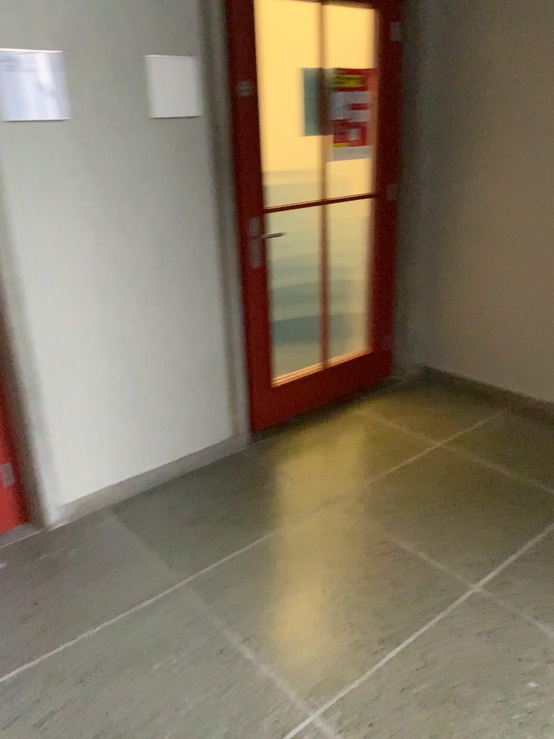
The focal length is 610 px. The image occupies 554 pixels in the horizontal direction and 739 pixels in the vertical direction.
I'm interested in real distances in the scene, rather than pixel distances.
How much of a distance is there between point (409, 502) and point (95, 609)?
1264 millimetres

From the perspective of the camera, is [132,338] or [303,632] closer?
[303,632]

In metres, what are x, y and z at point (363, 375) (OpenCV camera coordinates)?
(0.51, 0.08, 3.57)

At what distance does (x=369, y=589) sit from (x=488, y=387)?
1787mm

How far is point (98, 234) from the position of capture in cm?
229

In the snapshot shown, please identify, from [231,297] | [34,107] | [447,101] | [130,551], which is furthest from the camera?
[447,101]

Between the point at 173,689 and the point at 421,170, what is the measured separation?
2.77 meters

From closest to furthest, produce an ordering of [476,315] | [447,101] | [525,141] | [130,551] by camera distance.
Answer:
1. [130,551]
2. [525,141]
3. [447,101]
4. [476,315]

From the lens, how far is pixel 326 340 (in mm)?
3348

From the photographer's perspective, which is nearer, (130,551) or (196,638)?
(196,638)

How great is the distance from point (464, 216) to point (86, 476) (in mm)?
2351

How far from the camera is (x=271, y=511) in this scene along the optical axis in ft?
8.16

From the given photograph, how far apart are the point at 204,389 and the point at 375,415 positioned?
100cm

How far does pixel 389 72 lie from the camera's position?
10.3ft

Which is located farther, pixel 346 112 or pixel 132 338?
pixel 346 112

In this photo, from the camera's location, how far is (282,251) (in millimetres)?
2979

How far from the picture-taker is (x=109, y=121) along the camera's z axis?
2.21 metres

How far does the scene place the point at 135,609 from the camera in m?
1.98

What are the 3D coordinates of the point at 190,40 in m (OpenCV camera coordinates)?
(-0.33, -1.23, 2.35)

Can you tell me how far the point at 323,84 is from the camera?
114 inches

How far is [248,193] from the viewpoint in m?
2.69

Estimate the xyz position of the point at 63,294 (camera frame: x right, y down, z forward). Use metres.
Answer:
(-0.78, -0.25, 2.27)

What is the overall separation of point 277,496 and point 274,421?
0.65 m
